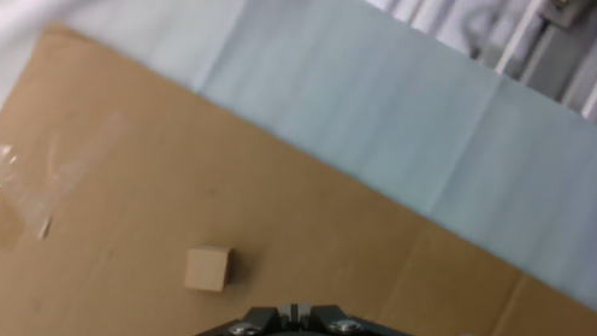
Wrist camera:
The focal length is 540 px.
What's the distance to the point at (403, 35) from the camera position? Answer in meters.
About 0.46 metres.
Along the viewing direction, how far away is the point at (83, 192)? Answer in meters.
About 0.45 metres.
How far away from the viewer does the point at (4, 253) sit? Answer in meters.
About 0.45 metres.
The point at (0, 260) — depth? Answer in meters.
About 0.45 metres.
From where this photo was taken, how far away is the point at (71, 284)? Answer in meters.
About 0.45 metres.
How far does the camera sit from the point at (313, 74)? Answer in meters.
About 0.46 metres.
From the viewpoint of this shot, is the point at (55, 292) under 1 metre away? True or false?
True.
